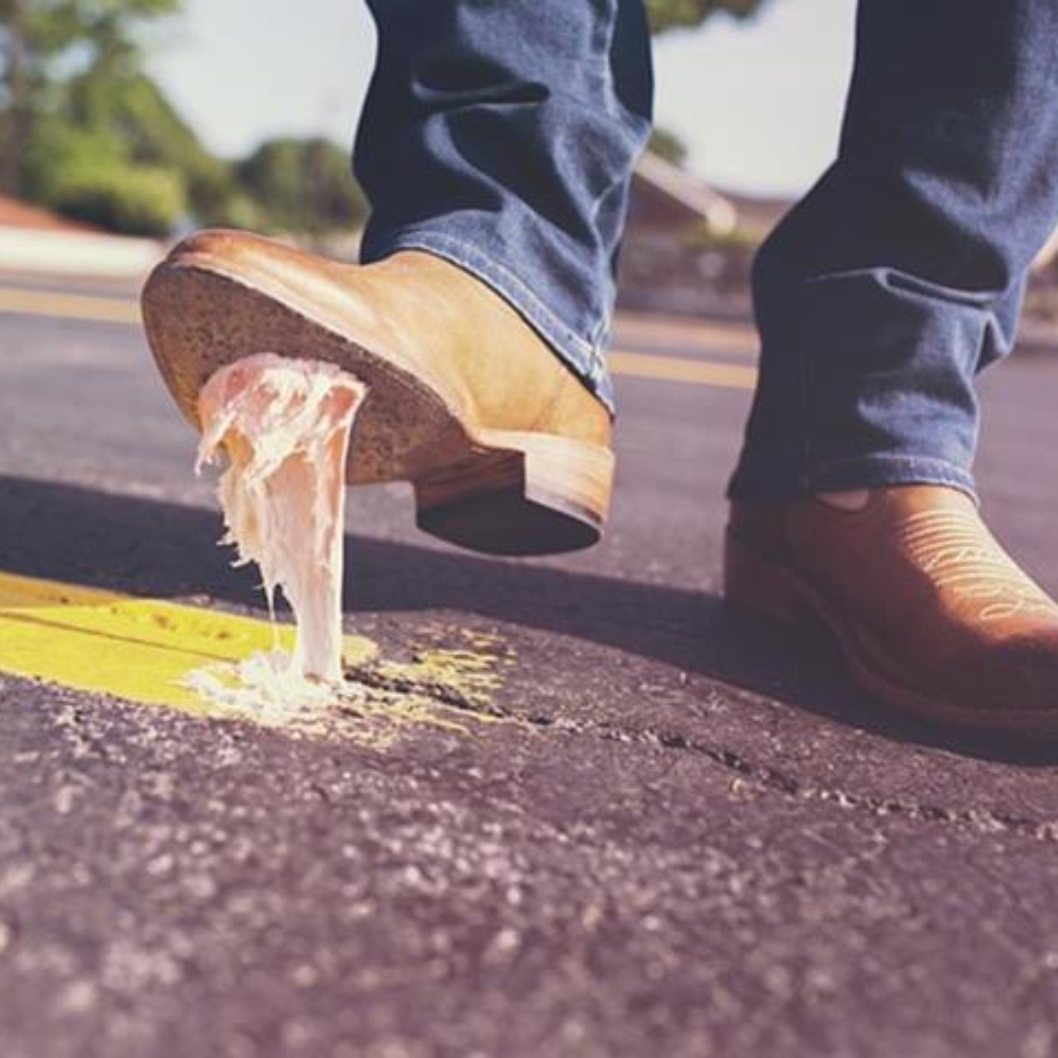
estimated 3D distance, the boot sole @ (389,422) to the brown leather boot @ (417,378) (cm): 3.2
the boot heel @ (521,497) measured width (cm): 6.6
the boot sole @ (389,422) max extent (cm): 26.0
the boot heel @ (521,497) real-world length (cm): 10.4
the gum blob on pavement longest visible dimension (cm): 16.9
